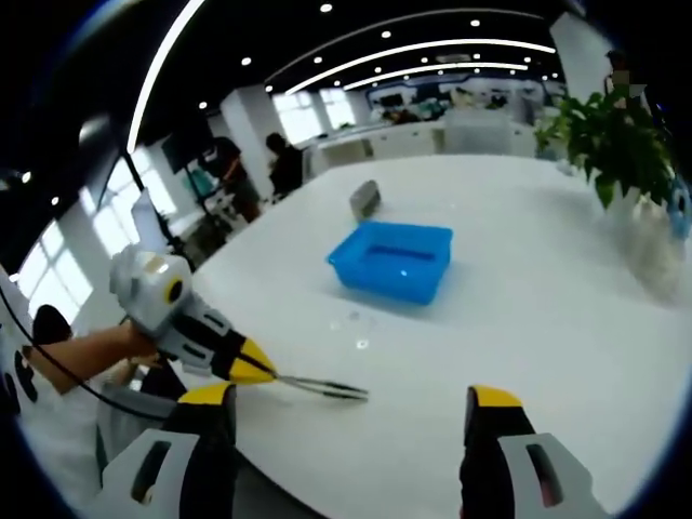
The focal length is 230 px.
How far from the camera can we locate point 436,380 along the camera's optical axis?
215 mm

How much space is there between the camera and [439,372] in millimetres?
221

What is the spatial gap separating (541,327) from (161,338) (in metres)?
0.432

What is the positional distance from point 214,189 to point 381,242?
64.93 inches

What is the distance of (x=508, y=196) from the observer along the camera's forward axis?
45.7 centimetres

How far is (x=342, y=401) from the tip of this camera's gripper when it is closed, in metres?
0.130

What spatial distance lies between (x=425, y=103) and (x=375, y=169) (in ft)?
14.997

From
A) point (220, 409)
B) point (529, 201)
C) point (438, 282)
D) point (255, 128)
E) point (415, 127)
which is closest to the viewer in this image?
point (220, 409)

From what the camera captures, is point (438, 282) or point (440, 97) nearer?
point (438, 282)

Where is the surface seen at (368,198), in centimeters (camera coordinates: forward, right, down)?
(52.7, 4.6, -18.2)

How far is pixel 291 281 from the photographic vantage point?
43.7 cm

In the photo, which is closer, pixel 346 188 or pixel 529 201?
pixel 529 201

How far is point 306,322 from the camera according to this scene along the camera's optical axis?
0.341 meters

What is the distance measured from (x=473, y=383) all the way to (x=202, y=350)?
0.920ft

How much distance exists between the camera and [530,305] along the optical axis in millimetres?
235

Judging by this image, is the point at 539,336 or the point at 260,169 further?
the point at 260,169

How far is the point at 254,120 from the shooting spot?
2.838 metres

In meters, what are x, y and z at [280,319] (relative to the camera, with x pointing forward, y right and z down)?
(0.362, -0.112, 0.074)

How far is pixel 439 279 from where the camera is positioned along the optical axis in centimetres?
30.8

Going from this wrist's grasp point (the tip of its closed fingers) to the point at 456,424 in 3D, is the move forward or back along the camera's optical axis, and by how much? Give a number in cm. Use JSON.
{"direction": "forward", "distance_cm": 4.4}

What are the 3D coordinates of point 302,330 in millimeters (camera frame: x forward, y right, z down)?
(330, -69, 83)

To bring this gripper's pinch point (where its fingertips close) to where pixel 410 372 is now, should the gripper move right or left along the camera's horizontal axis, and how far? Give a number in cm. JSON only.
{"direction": "right", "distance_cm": 6.4}

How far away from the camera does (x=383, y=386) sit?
22.9 centimetres

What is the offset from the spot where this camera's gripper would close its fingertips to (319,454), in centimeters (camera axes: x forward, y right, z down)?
(5.7, -3.4, 12.5)

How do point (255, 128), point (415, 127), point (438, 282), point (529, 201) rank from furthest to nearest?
point (255, 128), point (415, 127), point (529, 201), point (438, 282)

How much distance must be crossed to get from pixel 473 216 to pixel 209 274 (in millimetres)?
728

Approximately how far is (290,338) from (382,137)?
2.613 m
